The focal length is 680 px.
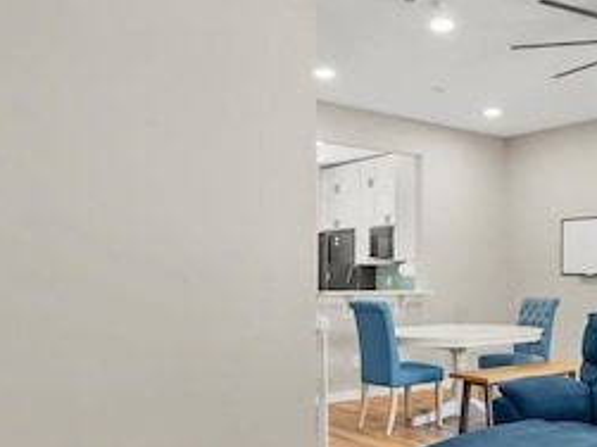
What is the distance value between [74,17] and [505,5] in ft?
7.72

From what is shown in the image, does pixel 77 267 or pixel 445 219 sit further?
pixel 445 219

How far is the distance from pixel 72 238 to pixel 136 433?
833 millimetres

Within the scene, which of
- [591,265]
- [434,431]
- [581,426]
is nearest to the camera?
[581,426]

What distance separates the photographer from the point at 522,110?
20.9 ft

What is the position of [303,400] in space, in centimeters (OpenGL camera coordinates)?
(4, -88, -335)

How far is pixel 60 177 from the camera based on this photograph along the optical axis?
2.92m

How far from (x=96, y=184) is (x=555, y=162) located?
5331 millimetres

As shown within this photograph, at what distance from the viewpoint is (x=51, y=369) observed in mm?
2845

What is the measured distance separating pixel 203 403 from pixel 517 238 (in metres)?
5.13

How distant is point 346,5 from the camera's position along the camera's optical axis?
166 inches

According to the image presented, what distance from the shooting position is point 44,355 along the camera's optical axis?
2839mm

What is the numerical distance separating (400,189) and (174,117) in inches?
169

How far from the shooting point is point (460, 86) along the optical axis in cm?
567

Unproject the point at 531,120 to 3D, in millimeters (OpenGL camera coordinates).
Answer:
(2375, 1049, -6708)

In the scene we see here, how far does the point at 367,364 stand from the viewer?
4.78 meters

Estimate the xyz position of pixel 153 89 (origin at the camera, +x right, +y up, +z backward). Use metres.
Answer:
(-0.56, 0.54, -3.12)

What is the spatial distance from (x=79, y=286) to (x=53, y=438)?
1.95 feet

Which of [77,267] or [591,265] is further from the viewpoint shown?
[591,265]

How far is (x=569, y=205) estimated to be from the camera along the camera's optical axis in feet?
22.1

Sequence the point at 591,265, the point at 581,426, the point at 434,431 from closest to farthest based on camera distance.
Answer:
the point at 581,426, the point at 434,431, the point at 591,265

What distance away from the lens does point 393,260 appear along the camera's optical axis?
23.2ft

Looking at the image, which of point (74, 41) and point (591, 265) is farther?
point (591, 265)
